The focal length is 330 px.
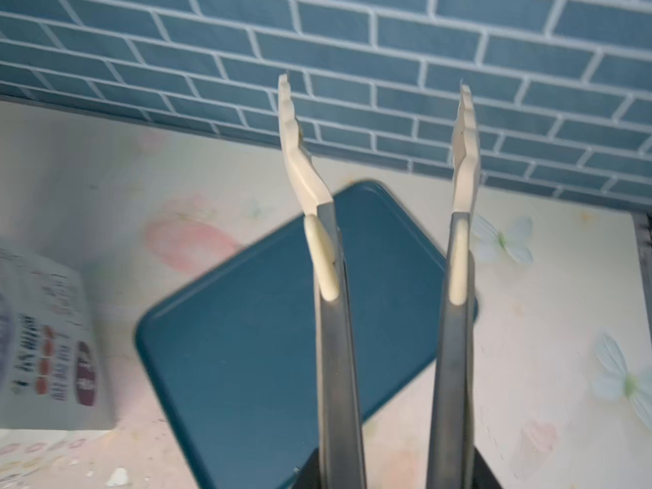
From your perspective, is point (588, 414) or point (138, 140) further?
point (138, 140)

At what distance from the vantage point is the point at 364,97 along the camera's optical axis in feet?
1.577

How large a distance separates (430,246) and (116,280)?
17.26 inches

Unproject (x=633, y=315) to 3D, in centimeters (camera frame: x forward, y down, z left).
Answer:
(39.1, 9.2, -43.2)

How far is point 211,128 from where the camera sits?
25.75 inches

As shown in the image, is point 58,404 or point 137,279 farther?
point 137,279

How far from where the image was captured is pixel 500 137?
1.492ft

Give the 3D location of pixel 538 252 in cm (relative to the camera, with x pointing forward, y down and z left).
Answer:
(45.1, 1.1, -32.0)

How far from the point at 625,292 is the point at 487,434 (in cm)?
28.7

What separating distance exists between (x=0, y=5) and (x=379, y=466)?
2.504ft

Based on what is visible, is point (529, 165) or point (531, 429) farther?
point (529, 165)

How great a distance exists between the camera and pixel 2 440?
38.9 centimetres

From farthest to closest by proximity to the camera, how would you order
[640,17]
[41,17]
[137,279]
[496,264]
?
1. [41,17]
2. [137,279]
3. [496,264]
4. [640,17]

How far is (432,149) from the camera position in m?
0.514

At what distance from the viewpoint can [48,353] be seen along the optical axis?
1.295 ft

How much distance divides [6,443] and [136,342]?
0.134 metres

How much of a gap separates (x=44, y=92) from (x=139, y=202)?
308mm

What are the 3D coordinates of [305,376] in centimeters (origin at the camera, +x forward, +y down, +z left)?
(41.1, 15.3, 2.3)

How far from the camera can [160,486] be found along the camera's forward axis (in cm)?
38.9

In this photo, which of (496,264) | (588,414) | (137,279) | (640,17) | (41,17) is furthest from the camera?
(41,17)

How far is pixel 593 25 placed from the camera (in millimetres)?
310

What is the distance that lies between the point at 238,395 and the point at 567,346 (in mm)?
427

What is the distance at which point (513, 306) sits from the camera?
42.1cm
